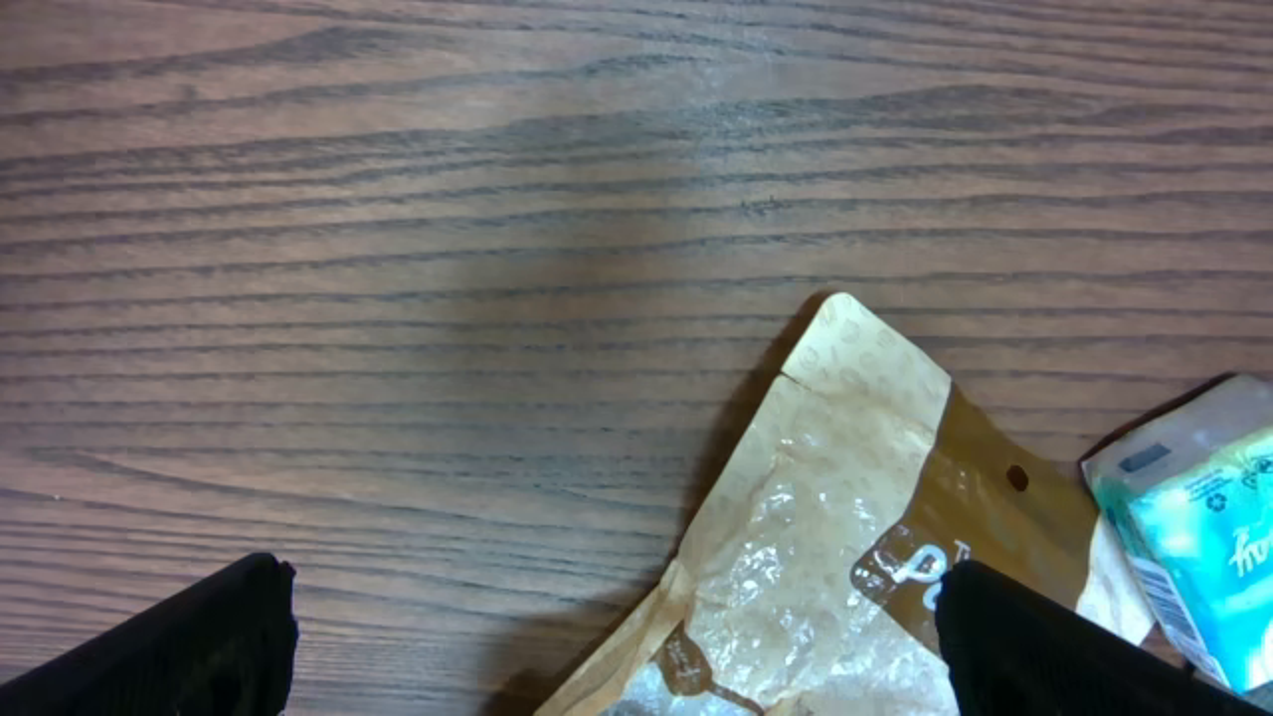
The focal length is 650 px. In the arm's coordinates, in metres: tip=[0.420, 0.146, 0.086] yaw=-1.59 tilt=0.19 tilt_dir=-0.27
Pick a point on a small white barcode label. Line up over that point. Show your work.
Small white barcode label: at (1156, 579)
Spot straight below the gripper: (617, 401)
Error right in the image ≈ 0.151 m
Error up in the image ≈ -0.047 m
Image right, in the arm's axes = (cos(yaw), sin(yaw)) = (cos(-1.59), sin(-1.59)) = (-0.019, -1.000)
Image up, in the arm's axes = (-sin(yaw), cos(yaw)) = (1.000, -0.019)
Move = error right · image right + error up · image up = 0.151 · (-0.019, -1.000) + (-0.047) · (1.000, -0.019) = (-0.050, -0.150) m
New position = tip + move = (0.420, 0.146) + (-0.050, -0.150) = (0.370, -0.004) m
Distance to move = √((-0.050)² + (-0.150)²) = 0.158 m
Already lined up (within 0.02 m)? 0.158 ≥ 0.02, so no
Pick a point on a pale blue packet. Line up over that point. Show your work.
Pale blue packet: at (1182, 476)
Spot straight below the gripper: (617, 401)
Error right in the image ≈ 0.145 m
Error up in the image ≈ -0.012 m
Image right, in the arm's axes = (cos(yaw), sin(yaw)) = (cos(-1.59), sin(-1.59)) = (-0.019, -1.000)
Image up, in the arm's axes = (-sin(yaw), cos(yaw)) = (1.000, -0.019)
Move = error right · image right + error up · image up = 0.145 · (-0.019, -1.000) + (-0.012) · (1.000, -0.019) = (-0.015, -0.145) m
New position = tip + move = (0.420, 0.146) + (-0.015, -0.145) = (0.405, 0.001) m
Distance to move = √((-0.015)² + (-0.145)²) = 0.146 m
Already lined up (within 0.02 m)? 0.146 ≥ 0.02, so no
